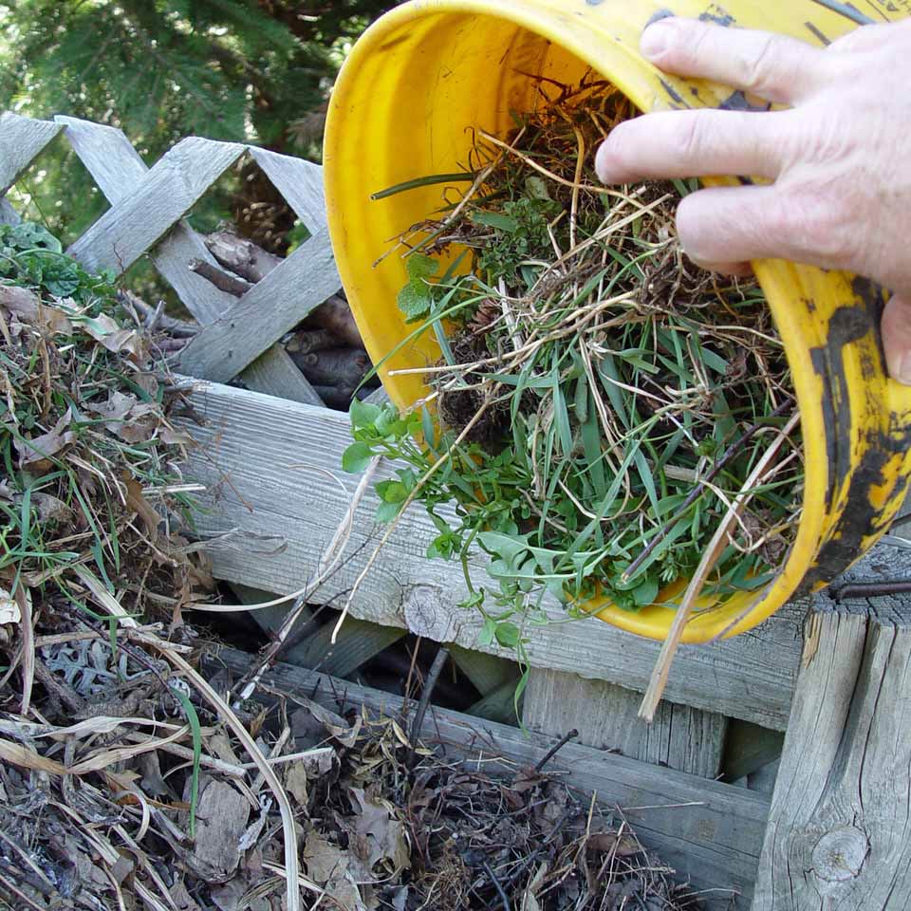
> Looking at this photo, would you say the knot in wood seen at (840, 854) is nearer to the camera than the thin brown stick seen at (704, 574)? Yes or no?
No.
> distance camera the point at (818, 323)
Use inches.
20.2 in.
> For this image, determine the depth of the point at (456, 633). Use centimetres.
84.9 cm.
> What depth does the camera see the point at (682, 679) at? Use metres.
0.791 m.
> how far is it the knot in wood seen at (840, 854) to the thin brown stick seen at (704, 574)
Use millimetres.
217 mm.
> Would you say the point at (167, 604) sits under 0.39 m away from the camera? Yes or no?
No.
